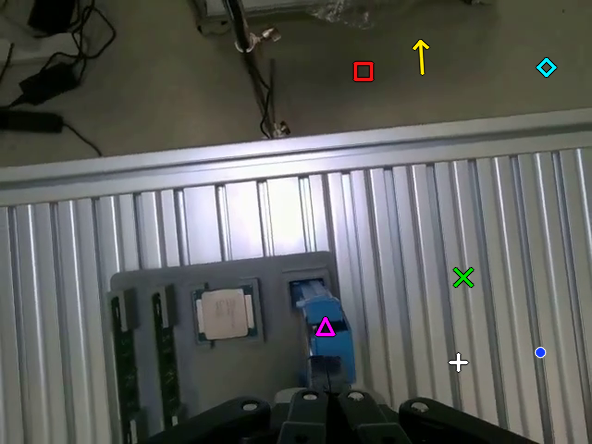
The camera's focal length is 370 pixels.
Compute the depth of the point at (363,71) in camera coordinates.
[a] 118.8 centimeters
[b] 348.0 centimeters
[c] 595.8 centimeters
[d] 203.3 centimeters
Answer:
a
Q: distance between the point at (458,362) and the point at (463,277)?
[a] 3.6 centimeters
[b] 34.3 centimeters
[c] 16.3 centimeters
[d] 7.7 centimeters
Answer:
d
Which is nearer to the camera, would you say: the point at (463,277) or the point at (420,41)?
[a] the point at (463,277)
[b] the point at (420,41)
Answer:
a
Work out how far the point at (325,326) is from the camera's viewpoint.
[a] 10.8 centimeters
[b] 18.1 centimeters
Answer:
b
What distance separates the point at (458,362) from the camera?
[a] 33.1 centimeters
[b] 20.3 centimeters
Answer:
a
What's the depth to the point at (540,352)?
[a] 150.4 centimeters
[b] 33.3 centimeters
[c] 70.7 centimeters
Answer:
b
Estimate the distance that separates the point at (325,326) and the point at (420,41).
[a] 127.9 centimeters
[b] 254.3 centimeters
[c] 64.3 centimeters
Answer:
a
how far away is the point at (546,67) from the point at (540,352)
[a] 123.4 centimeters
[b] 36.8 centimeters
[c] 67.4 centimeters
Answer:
a
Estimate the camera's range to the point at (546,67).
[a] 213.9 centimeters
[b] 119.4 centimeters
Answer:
b
